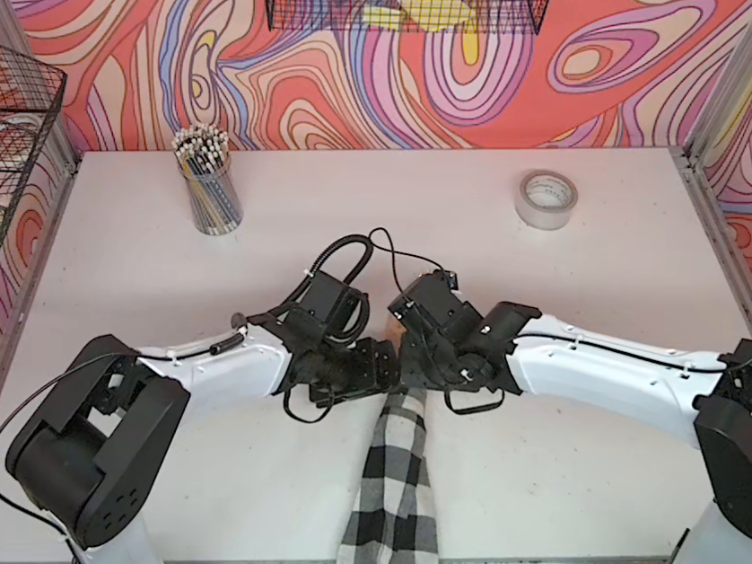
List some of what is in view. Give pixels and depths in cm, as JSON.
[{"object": "yellow sticky notes", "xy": [435, 8], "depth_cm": 92.6}]
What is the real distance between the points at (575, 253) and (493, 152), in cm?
25.4
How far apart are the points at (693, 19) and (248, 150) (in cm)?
80.4
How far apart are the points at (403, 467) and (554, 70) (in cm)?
71.5
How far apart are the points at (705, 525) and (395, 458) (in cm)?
36.5
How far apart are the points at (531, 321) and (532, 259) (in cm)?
49.6
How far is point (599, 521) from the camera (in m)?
0.840
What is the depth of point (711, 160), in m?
1.239
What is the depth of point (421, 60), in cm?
112.5
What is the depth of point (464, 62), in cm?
113.0
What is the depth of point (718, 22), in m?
1.076
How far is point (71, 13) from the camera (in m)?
1.045
